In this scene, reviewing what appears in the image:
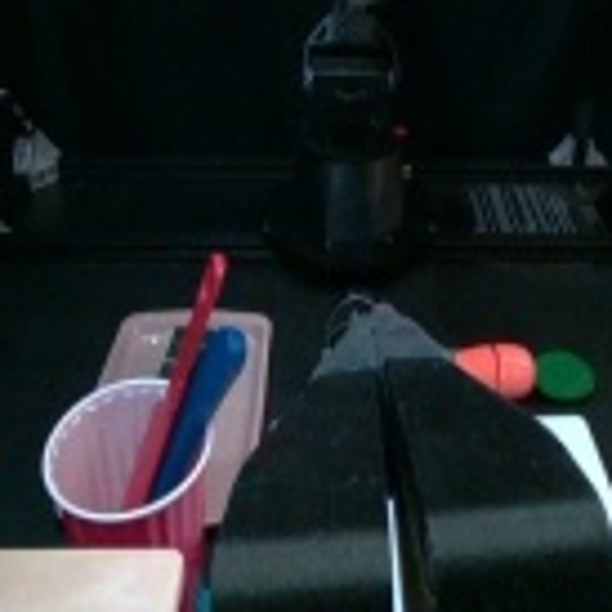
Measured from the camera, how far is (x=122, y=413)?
1.510 feet

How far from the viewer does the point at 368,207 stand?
2.353 ft

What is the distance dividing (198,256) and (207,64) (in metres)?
0.240

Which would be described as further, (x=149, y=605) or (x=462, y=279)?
(x=462, y=279)

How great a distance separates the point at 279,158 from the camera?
0.932m

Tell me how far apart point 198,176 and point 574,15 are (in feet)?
1.676

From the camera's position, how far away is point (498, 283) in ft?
2.324

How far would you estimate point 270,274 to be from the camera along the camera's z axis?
0.744 meters

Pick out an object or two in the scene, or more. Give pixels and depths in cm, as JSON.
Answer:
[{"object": "green toy", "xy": [569, 368], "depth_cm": 61.3}, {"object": "cup", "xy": [118, 453], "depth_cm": 46.3}]

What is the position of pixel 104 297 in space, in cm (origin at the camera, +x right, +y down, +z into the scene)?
(-20.4, -0.8, 72.3)

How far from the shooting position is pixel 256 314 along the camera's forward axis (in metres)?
0.690

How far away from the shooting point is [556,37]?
0.862m

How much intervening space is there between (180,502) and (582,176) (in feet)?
2.152

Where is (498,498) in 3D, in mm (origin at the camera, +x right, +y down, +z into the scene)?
(23, 17, 83)

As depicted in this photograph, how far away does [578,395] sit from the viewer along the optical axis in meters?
0.592

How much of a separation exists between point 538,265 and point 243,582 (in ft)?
2.303

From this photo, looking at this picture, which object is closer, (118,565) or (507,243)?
(118,565)

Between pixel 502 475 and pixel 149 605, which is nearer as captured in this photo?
pixel 502 475
